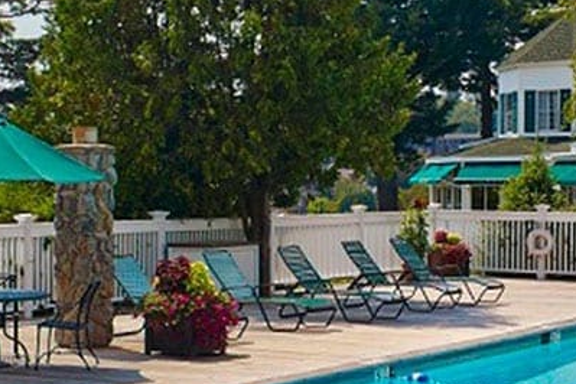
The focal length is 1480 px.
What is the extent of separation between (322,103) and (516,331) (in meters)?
4.75

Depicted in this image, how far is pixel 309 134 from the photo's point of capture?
66.3 feet

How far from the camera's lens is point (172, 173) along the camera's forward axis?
20.6m

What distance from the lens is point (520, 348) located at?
55.1 ft

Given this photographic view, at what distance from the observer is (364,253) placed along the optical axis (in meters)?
19.7

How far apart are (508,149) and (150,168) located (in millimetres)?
22139

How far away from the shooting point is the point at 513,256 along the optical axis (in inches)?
999

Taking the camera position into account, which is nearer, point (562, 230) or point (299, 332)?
point (299, 332)

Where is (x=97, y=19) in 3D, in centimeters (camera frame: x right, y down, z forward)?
(-260, -236, 2016)

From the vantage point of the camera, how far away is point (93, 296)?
14.5 metres

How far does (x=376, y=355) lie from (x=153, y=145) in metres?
6.60

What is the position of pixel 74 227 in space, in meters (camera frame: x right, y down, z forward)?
(-2.08, 0.35, 14.37)

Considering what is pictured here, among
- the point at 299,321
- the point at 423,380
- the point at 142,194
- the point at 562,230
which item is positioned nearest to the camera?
the point at 423,380

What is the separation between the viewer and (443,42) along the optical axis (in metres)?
45.6

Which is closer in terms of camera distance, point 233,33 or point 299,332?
point 299,332

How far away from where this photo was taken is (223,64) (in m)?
20.3

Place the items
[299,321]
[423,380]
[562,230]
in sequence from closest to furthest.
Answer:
[423,380] → [299,321] → [562,230]

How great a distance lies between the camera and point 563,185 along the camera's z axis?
3955cm

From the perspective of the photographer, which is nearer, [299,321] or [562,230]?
[299,321]

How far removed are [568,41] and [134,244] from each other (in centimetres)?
2482

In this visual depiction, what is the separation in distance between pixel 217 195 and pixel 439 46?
84.9 feet

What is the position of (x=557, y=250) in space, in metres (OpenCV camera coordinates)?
(4.44, 0.97, 25.07)

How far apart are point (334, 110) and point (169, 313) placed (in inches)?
254
